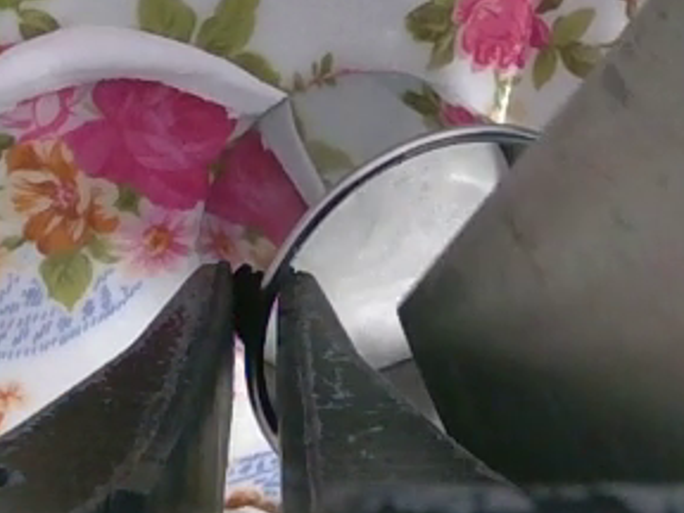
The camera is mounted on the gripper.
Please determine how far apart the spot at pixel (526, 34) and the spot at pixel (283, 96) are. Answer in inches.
Around 1.8 inches.
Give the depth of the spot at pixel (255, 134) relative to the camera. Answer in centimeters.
Around 16.5 centimeters.
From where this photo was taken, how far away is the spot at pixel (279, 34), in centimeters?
Around 15.8 centimeters.
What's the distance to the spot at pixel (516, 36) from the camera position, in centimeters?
Around 17.6 centimeters.
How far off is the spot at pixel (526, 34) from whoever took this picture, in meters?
Around 0.175 meters.
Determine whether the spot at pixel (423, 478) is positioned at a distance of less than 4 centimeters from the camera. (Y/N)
N.
